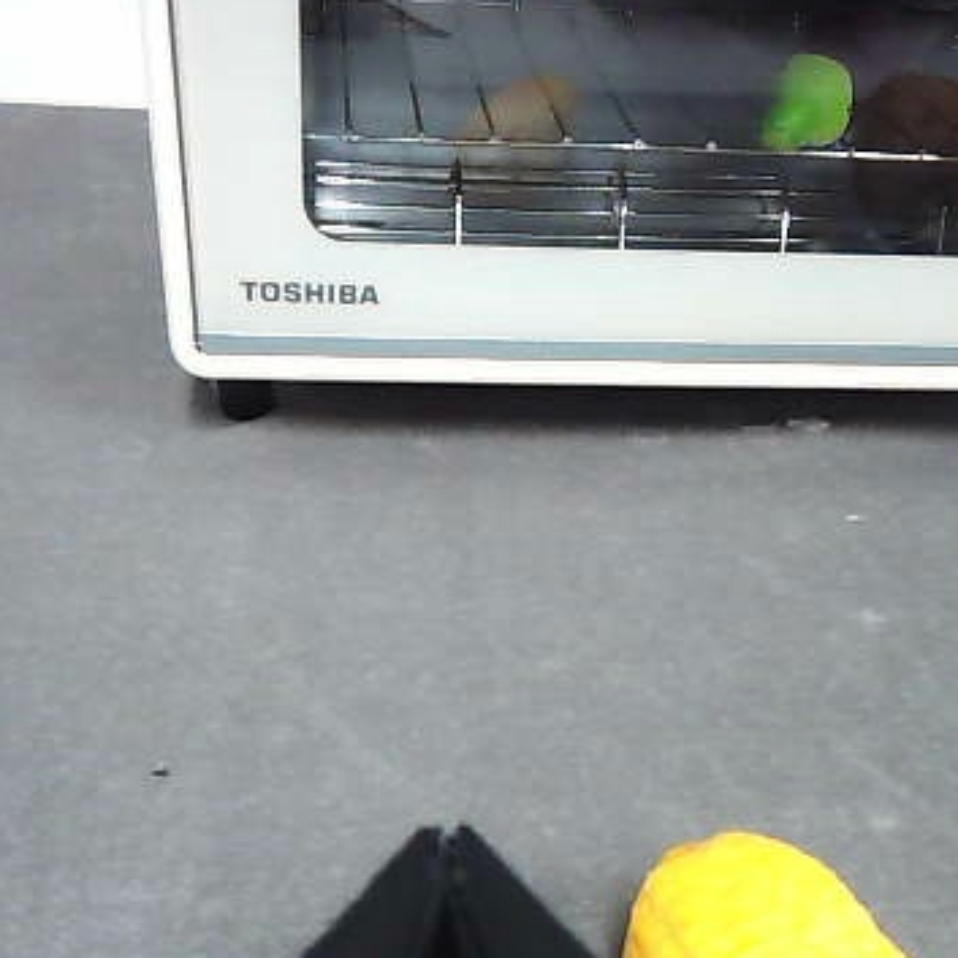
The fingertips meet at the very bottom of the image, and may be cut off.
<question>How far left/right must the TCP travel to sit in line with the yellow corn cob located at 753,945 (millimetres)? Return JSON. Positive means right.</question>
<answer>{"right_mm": 51}</answer>
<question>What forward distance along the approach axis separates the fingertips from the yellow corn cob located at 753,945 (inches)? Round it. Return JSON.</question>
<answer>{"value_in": 3}</answer>
